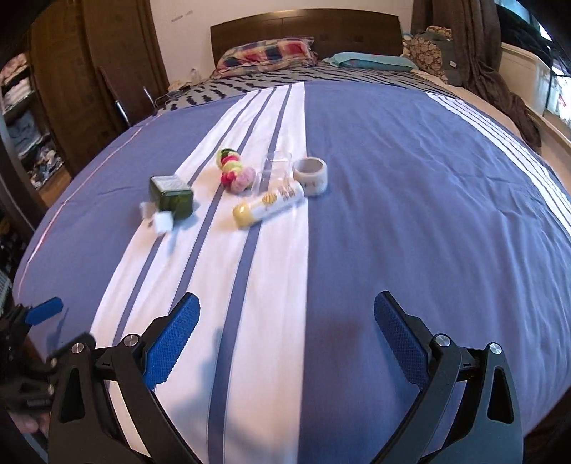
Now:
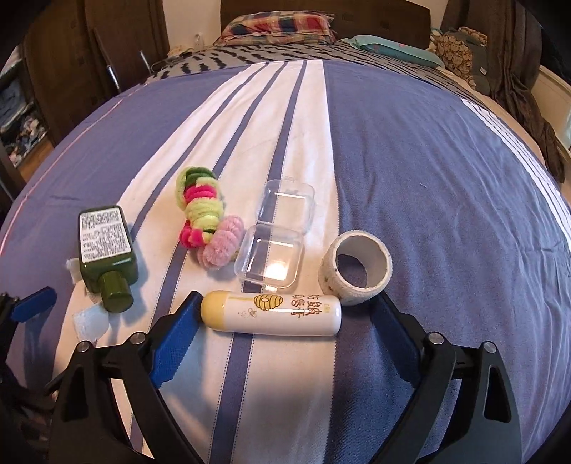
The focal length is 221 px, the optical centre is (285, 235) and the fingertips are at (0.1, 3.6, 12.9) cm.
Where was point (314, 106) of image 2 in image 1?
[295, 115]
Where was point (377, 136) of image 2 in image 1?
[335, 125]
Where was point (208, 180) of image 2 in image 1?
[234, 153]
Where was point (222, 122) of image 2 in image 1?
[234, 132]
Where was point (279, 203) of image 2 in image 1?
[273, 164]
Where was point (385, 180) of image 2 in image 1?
[337, 144]
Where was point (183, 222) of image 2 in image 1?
[221, 174]
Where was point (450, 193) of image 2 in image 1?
[385, 147]
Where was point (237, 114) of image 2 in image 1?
[244, 127]
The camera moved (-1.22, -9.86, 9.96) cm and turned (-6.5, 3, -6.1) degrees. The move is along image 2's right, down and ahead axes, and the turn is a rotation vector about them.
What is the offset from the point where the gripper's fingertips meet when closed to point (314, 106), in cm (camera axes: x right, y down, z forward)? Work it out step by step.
Match in image 1: (295, 115)
Lens distortion: too large to triangulate
Estimated depth ~ 25.3 cm
Right of the camera ~ 3.8 cm
Down from the camera ~ -16.9 cm
Offset = (right, down, depth) - fingertips = (3.8, -16.9, 25.3) - (0.1, 3.6, 12.9) = (3.7, -20.5, 12.4) cm
Is that point where the fingertips would close? no
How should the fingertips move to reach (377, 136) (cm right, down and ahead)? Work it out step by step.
Match in image 1: (335, 125)
Lens distortion: large, but it mostly cancels out here
Without the rotation = (335, 125) rotated by (6.5, -3, 6.1) degrees = (339, 99)
Disparity in x = 339 - 377 = -38 px
Pixels from centre = 339 - 285 = 54 px
Depth = (focal length * move right - pixels from centre * move ahead) / disparity = (221 * (-1.22) - 54 * 9.96) / (-38) = (-269.62 - 537.84) / (-38) = -807.46 / (-38) = 21.2 cm
Right of the camera ~ 10.4 cm
Down from the camera ~ -11.0 cm
Offset = (right, down, depth) - fingertips = (10.4, -11.0, 21.2) - (0.1, 3.6, 12.9) = (10.3, -14.6, 8.3) cm
Is that point where the fingertips would close? no
